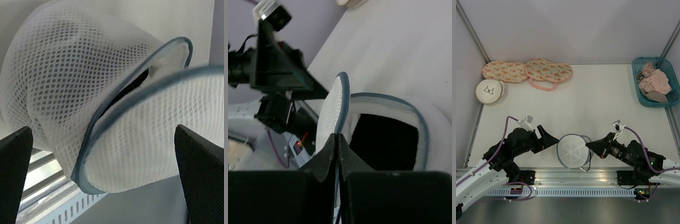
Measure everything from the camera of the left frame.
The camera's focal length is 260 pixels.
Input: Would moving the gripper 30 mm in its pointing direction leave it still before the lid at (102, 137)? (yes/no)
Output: no
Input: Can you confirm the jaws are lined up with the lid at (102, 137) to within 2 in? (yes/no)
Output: yes
